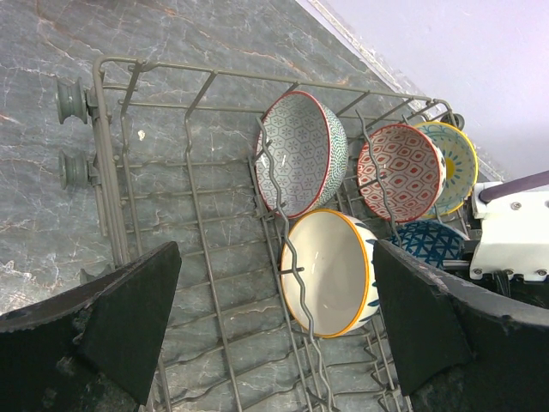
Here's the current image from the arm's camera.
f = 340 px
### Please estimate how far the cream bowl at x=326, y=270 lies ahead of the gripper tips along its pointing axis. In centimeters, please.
The axial distance from the jaws to the cream bowl at x=326, y=270 is 6.6 cm.

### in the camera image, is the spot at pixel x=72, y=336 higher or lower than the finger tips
The spot at pixel x=72, y=336 is lower in the camera image.

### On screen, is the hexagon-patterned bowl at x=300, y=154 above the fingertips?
Yes.

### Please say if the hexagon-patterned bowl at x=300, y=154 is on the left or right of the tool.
The hexagon-patterned bowl at x=300, y=154 is positioned to the gripper's right.

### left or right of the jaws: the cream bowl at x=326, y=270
For alignment with the cream bowl at x=326, y=270, the direction of travel is right.

